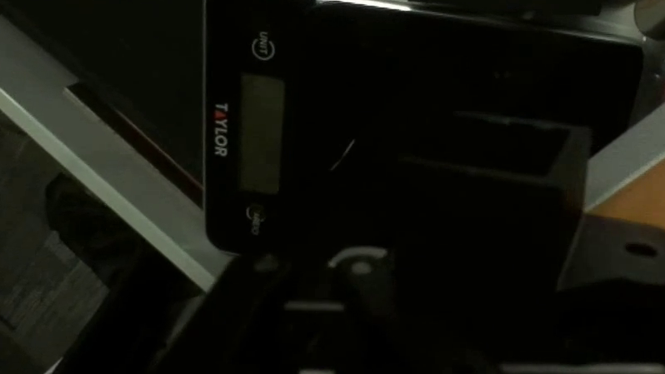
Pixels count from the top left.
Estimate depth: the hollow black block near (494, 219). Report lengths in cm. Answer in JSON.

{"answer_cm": 11.0}

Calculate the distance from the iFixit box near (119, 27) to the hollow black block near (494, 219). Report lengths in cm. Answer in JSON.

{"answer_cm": 25.2}

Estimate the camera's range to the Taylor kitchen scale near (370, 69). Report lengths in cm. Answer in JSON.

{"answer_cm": 26.4}

